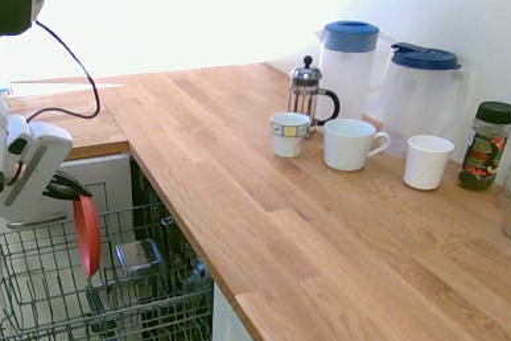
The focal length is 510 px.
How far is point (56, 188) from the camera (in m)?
0.97
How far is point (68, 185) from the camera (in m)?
0.98
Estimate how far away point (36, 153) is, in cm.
89.6
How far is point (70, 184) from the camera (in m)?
0.99
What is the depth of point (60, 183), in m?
0.97
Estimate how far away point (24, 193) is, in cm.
94.2
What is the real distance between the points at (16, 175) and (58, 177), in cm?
8.8
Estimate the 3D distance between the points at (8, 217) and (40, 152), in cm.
15.2
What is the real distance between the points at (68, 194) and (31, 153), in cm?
13.8
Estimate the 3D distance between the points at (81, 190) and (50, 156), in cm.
11.6
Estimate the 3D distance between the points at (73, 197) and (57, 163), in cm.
9.9
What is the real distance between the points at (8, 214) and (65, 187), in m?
0.12
